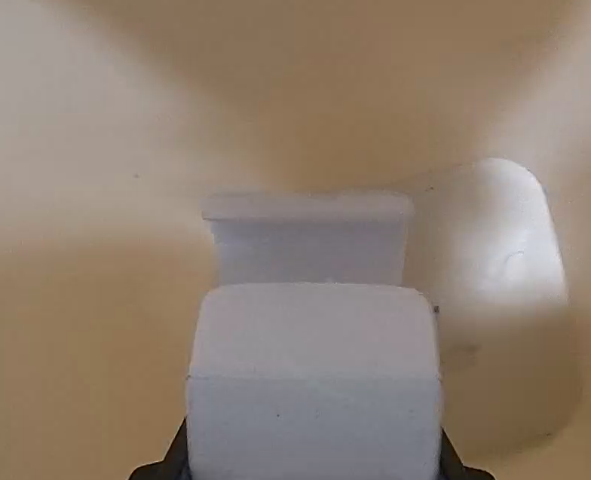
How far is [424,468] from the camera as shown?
82 millimetres

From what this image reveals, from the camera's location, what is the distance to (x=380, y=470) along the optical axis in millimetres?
83

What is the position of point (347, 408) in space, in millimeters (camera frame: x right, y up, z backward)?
(10, -33, -85)

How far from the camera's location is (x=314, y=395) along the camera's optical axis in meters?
0.09

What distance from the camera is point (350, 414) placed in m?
0.09

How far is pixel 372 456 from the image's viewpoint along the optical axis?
83 millimetres

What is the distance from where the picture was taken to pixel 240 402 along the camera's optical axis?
3.38 inches

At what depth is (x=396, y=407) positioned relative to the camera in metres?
0.08

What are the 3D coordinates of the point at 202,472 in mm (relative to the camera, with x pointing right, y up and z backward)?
(-20, -47, -85)

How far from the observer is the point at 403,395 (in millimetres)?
85

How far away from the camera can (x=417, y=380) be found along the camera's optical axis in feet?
0.28
